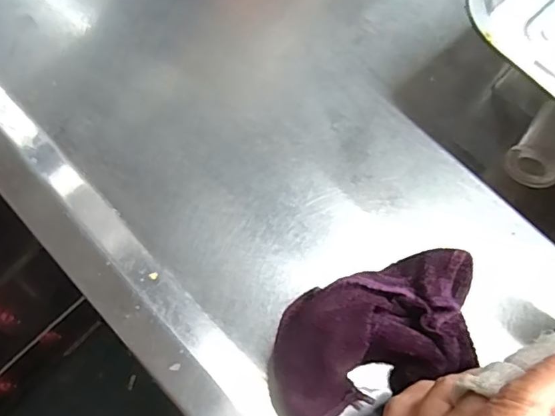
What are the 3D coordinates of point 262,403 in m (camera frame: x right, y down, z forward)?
(-0.008, 0.104, 0.278)

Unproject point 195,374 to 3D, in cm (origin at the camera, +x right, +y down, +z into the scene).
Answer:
(-4.4, 8.9, 27.7)

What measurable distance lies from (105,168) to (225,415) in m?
0.164

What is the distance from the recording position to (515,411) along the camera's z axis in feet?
0.639

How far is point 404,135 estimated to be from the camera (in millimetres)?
351

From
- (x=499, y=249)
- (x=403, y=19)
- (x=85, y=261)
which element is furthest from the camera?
(x=403, y=19)

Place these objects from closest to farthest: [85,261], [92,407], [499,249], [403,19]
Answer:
[85,261], [499,249], [403,19], [92,407]

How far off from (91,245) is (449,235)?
213 millimetres

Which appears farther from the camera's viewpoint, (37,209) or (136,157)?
(136,157)

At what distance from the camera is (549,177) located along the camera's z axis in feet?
1.058

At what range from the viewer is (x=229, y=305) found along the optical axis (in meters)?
0.298

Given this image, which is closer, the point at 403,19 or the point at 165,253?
the point at 165,253

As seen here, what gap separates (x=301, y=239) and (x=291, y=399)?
9.4 centimetres

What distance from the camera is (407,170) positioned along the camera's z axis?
342mm

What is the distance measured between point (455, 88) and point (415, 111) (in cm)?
3.7

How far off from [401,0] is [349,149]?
0.442ft

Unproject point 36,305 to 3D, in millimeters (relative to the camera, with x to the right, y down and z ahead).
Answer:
(-282, 114, 596)

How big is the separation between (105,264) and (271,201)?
0.347ft

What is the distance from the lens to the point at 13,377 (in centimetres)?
68.6

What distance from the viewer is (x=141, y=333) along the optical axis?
282mm

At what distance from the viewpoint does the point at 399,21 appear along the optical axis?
1.285 feet

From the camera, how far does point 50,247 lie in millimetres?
294
